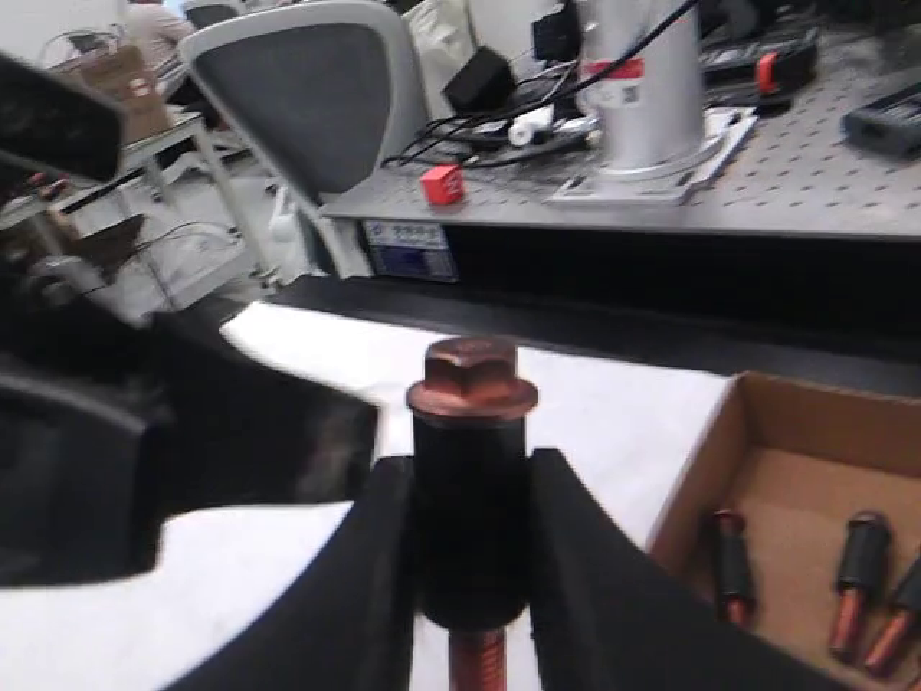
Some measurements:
Q1. Suppose you trimmed away the left half of the picture. Would most of the brown cardboard box at pixel [120, 75] remain?
A1. No.

Q2. Moving sideways at a steady speed, the brown cardboard box at pixel [120, 75] would exit the picture slowest by heading which way, right or left?
A2. Right.

